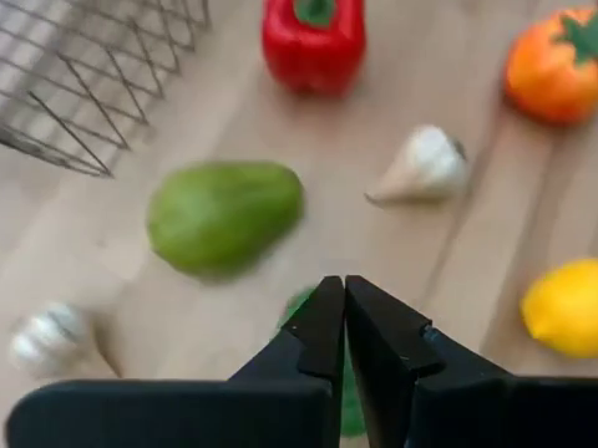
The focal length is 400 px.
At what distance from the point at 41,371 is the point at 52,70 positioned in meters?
0.24

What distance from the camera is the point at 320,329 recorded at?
0.07m

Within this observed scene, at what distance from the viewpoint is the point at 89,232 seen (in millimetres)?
296

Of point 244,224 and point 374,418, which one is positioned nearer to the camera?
point 374,418

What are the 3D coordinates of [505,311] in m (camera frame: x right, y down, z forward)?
(0.140, 0.060, 0.272)

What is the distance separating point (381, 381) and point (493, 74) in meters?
0.33

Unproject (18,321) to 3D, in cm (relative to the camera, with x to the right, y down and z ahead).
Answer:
(-19.5, 6.8, 27.9)

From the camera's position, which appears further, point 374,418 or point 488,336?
point 488,336

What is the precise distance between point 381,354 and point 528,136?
0.30 metres

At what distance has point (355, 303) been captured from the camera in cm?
8.6

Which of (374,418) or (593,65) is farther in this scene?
(593,65)

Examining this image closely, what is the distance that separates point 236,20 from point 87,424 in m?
0.37

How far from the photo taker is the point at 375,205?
0.971 ft

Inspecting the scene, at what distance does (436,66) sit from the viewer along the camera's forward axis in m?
0.33

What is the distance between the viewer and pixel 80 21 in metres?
0.35

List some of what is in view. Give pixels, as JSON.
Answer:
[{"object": "pepper", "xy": [294, 303]}]

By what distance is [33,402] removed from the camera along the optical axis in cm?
3.5

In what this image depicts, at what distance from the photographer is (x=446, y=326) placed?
0.27 meters
